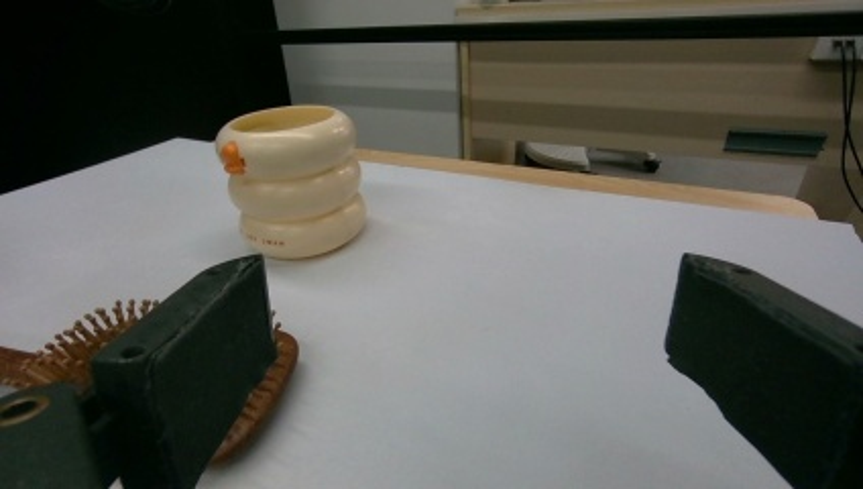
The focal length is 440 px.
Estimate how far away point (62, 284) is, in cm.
33.0
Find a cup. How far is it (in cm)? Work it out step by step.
Pixel: (294, 180)
Opposite edges: (228, 191), (359, 173)
Size in the image = √((359 - 228)² + (191 - 173)²) = 132 px
Actual size ≈ 9.6 cm
Distance = focal length · actual size / size in the image = 440 · 9.6 / 132 = 32.0 cm
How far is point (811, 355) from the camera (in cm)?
6.4
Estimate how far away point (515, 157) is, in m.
2.077
